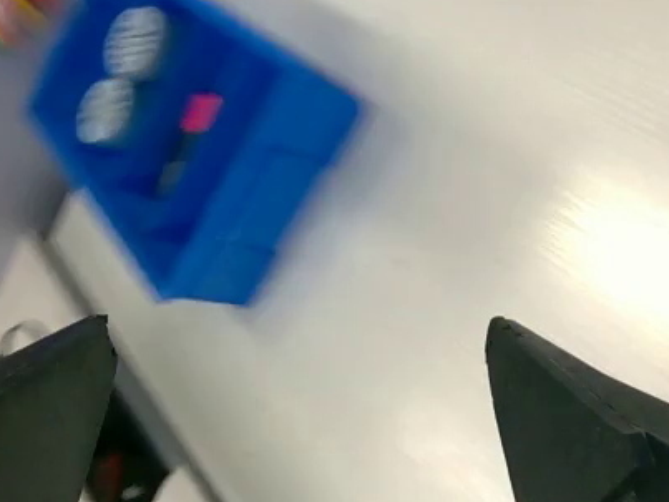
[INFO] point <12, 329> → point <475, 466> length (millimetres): 582
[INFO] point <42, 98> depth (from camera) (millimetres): 623
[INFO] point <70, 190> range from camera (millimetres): 799
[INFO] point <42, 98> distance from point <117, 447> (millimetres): 339
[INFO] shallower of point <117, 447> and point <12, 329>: point <117, 447>
